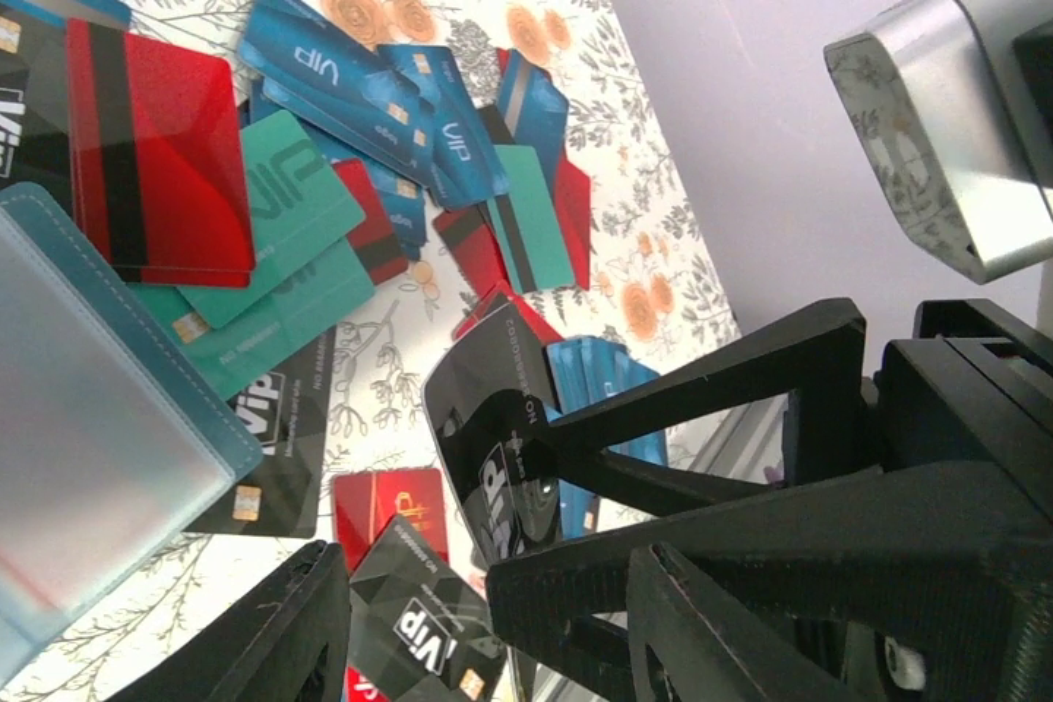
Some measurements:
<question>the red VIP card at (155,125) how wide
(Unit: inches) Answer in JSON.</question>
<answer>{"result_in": 2.2}</answer>
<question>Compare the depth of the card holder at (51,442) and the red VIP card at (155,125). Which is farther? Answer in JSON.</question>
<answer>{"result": "red VIP card"}</answer>
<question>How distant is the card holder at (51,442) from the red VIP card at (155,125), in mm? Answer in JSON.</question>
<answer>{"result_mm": 115}</answer>
